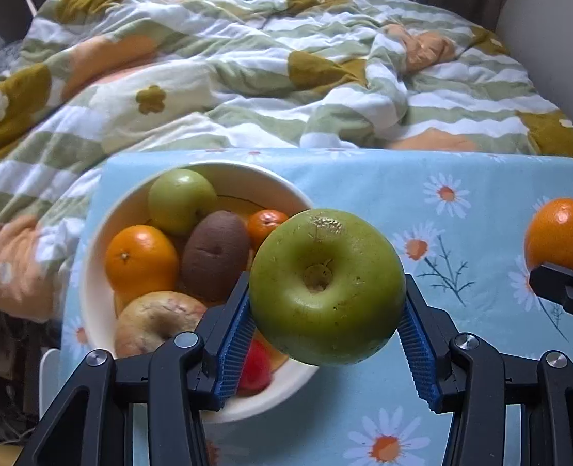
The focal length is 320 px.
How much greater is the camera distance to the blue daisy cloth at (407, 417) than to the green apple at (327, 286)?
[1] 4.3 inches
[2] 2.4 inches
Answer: [1]
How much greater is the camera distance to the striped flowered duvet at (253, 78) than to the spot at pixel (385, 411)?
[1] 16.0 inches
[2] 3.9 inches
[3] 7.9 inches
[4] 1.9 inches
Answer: [1]
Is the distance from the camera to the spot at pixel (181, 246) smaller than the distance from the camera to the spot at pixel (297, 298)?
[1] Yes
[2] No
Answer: [2]
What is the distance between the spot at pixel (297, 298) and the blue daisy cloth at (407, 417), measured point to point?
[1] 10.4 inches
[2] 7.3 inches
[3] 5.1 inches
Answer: [2]
